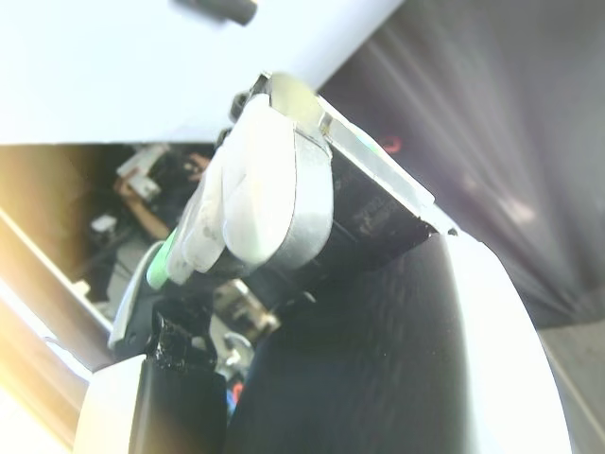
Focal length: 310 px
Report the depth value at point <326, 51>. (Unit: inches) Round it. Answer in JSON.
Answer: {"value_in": 23}
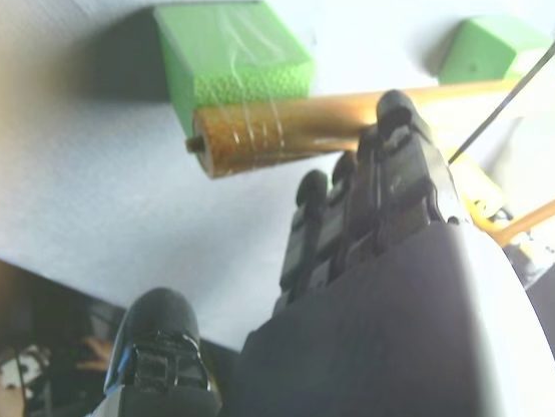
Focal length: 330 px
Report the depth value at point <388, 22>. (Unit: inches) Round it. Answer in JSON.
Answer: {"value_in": 10}
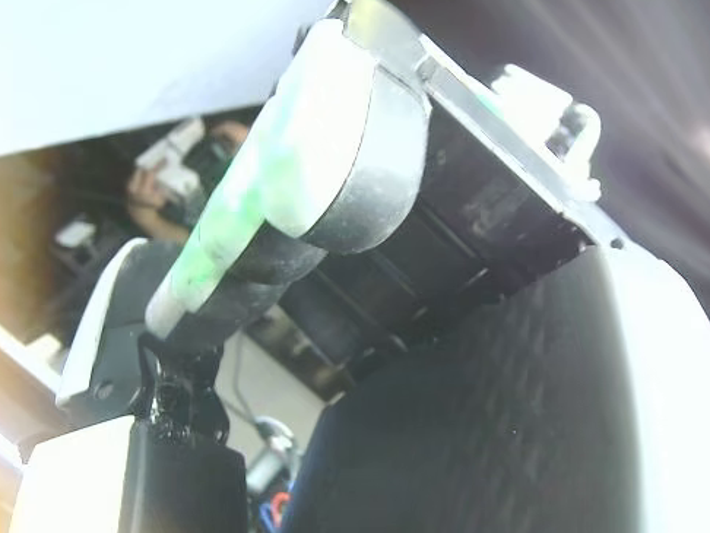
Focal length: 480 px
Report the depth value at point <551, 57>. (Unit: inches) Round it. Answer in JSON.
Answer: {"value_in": 27}
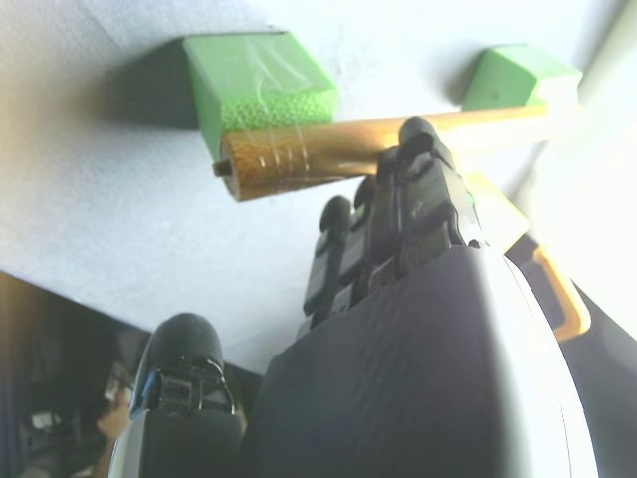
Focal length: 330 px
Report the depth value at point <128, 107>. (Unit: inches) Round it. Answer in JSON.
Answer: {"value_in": 7}
